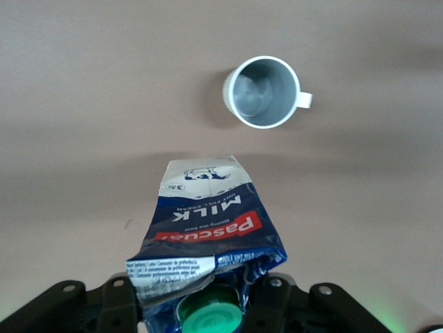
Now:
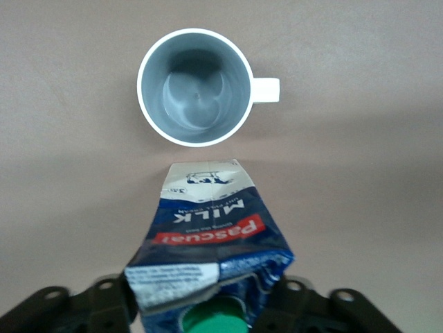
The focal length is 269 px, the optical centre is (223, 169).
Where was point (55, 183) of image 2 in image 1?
[135, 137]
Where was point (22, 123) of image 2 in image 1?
[122, 90]
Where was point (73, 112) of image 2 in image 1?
[160, 89]
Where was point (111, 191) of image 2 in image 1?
[175, 149]
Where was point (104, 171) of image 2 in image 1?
[172, 134]
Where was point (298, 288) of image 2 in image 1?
on the gripper
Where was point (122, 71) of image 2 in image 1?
[200, 66]
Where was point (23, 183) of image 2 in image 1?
[113, 133]
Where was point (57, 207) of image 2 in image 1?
[133, 154]
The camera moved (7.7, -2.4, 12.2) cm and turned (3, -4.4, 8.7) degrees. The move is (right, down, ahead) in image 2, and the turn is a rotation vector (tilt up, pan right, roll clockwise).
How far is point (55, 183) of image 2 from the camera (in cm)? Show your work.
In image 1: (135, 137)
Lens distortion: small
Without the rotation = (135, 137) rotated by (-3, 4.4, -8.7) degrees = (155, 163)
Parallax in x = 155 − 55 = 100 px
Pixels from centre = 155 − 223 = -68 px
Depth = (focal length × move right − pixels from centre × move ahead) ÷ parallax = (269 × 7.7 − (-68) × 12.2) ÷ 100 = (2071.3 − (-829.6)) ÷ 100 = 2900.9 ÷ 100 = 29.0 cm
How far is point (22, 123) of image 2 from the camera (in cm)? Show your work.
In image 1: (122, 90)
Lens distortion: small
Without the rotation = (122, 90) rotated by (-3, 4.4, -8.7) degrees = (137, 121)
Parallax in x = 137 − 22 = 115 px
Pixels from centre = 137 − 223 = -86 px
Depth = (focal length × move right − pixels from centre × move ahead) ÷ parallax = (269 × 7.7 − (-86) × 12.2) ÷ 115 = (2071.3 − (-1049.2)) ÷ 115 = 3120.5 ÷ 115 = 27.1 cm
